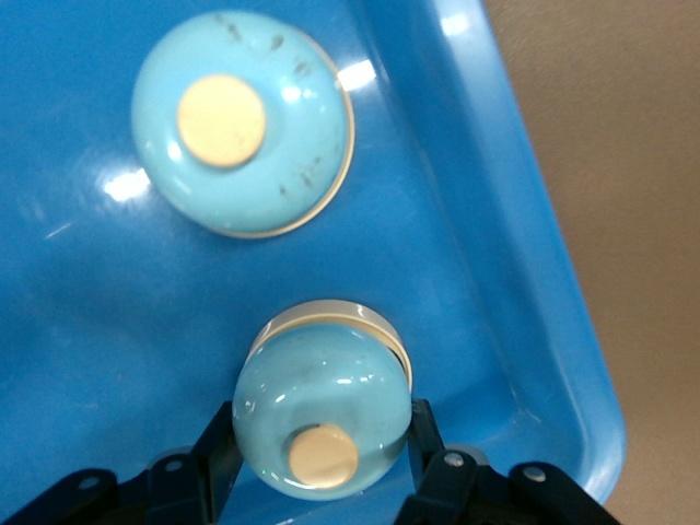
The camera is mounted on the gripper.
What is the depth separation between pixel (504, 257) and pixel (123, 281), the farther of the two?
0.023 metres.
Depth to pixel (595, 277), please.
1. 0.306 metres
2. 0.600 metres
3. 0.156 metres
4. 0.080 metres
3
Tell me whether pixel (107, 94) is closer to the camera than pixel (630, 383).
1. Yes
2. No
1
